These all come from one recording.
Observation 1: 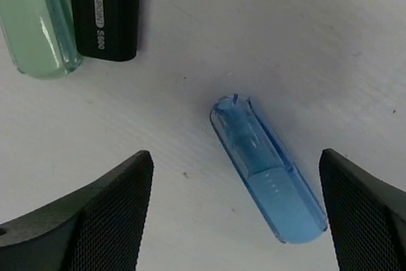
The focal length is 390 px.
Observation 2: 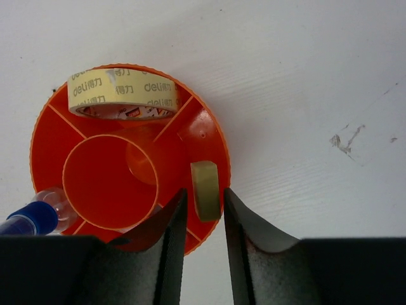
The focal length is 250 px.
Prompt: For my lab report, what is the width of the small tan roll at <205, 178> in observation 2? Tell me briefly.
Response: I'd estimate 1.4 cm.

